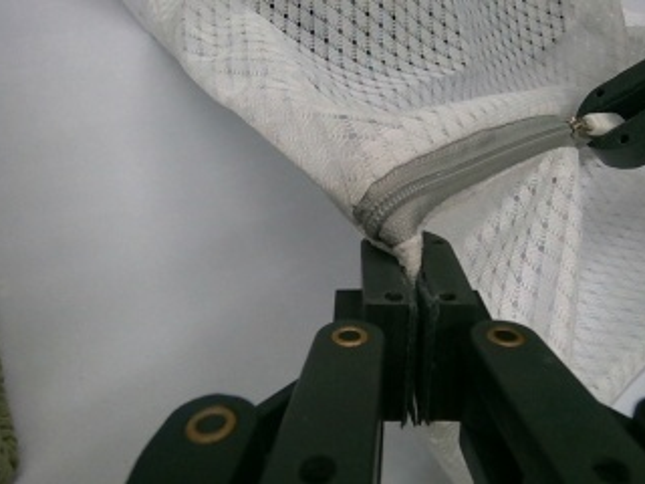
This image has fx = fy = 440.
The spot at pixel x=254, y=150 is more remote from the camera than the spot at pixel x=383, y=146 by 0.094 m.
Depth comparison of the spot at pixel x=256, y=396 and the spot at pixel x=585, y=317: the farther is the spot at pixel x=585, y=317.
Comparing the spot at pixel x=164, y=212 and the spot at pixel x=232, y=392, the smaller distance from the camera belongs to the spot at pixel x=232, y=392.
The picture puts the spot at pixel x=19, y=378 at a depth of 0.125 m.
